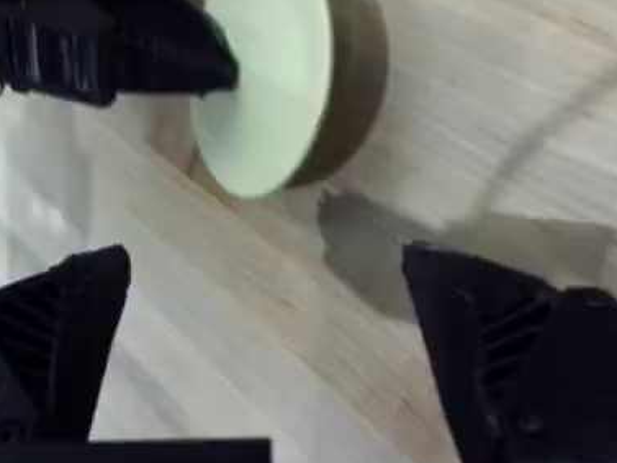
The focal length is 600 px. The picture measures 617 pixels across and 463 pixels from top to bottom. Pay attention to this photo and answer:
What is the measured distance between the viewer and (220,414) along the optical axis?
359mm

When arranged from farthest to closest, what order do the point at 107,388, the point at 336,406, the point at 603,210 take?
the point at 107,388, the point at 336,406, the point at 603,210

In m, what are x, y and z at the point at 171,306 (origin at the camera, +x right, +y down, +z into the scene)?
(-0.085, 0.047, 0.367)

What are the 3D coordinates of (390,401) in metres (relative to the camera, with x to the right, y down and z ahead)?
(0.038, 0.081, 0.290)

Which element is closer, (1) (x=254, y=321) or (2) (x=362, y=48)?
(2) (x=362, y=48)

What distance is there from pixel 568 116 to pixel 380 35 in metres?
0.084

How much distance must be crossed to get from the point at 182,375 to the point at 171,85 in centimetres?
18.8

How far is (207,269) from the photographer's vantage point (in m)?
0.344

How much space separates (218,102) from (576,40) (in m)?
0.161

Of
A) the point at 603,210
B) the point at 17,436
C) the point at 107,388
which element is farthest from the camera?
the point at 107,388

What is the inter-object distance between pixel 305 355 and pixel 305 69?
14.7 centimetres

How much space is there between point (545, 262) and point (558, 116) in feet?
0.183

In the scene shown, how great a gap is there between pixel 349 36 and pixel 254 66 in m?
0.046

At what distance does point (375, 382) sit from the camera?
293mm

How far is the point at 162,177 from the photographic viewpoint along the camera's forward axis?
0.350m

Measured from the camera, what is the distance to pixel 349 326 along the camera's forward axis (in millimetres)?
296

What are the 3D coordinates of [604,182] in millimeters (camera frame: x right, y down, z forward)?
(106, -18, 224)

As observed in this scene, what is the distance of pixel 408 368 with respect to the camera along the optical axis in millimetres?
282

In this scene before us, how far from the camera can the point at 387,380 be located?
0.289 metres

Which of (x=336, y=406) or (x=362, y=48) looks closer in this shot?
(x=362, y=48)

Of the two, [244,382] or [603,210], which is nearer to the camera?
[603,210]

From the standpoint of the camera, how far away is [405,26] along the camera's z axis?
0.831 ft

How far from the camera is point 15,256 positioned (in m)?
0.460
